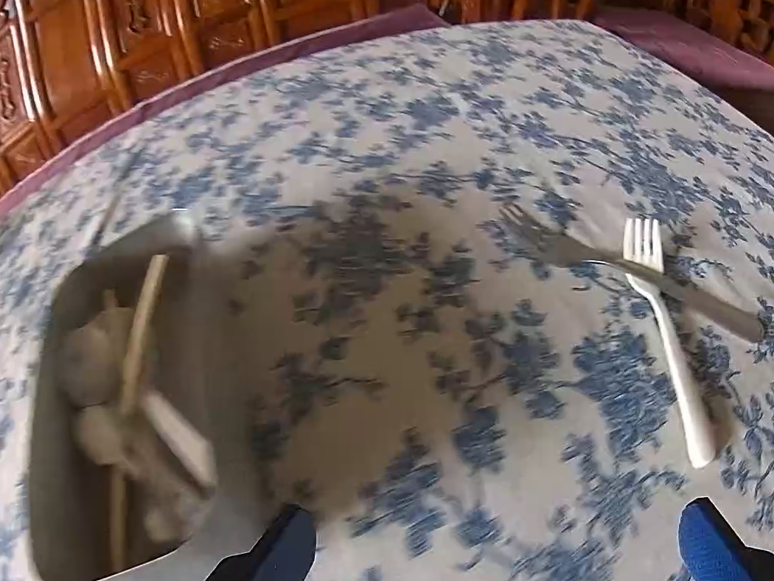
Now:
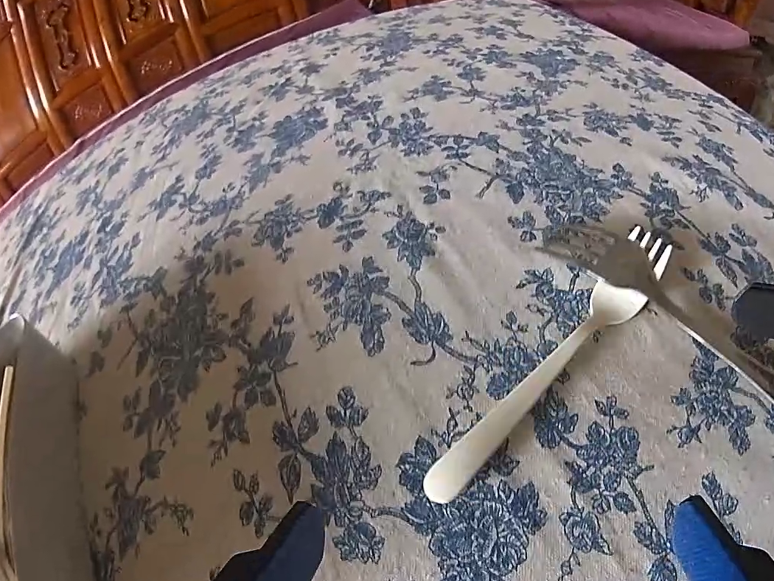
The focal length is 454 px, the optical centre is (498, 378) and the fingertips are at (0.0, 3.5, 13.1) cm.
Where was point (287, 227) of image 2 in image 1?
[446, 184]
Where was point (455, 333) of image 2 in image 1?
[602, 273]
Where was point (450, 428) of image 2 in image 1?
[607, 332]
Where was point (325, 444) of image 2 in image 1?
[512, 337]
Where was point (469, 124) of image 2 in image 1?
[582, 131]
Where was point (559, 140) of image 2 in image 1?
[652, 153]
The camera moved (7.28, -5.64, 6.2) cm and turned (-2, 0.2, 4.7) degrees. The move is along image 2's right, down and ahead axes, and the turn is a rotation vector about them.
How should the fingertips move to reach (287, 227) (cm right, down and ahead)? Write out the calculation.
Match in image 1: (446, 184)
Lens distortion: too large to triangulate
Estimated depth ≈ 23.1 cm
Right of the camera ≈ -12.2 cm
Down from the camera ≈ -8.7 cm
Offset = (right, down, depth) - fingertips = (-12.2, -8.7, 23.1) - (0.0, 3.5, 13.1) = (-12.2, -12.2, 10.0) cm
Is that point where the fingertips would close? no
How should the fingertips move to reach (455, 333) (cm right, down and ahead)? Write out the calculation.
Match in image 1: (602, 273)
Lens distortion: small
With the camera's turn undone = (602, 273) rotated by (2, -0.2, -4.7) degrees = (592, 248)
Disparity in x = 592 - 455 = 137 px
Pixels from centre = 592 - 498 = 94 px
Depth = (focal length × move right - pixels from centre × move ahead) / disparity = (454 × 7.28 - 94 × 6.2) / 137 = (3305.12 - 582.8) / 137 = 2722.32 / 137 = 19.9 cm
Right of the camera = (x - centre x) × depth / focal length = (455 - 498) × 19.9 / 454 = -1.9 cm
Down from the camera = (y - centre y) × depth / focal length = (333 - 378) × 19.9 / 454 = -2.0 cm
Offset = (right, down, depth) - fingertips = (-1.9, -2.0, 19.9) - (0.0, 3.5, 13.1) = (-1.9, -5.5, 6.8) cm
Is that point where the fingertips would close? no
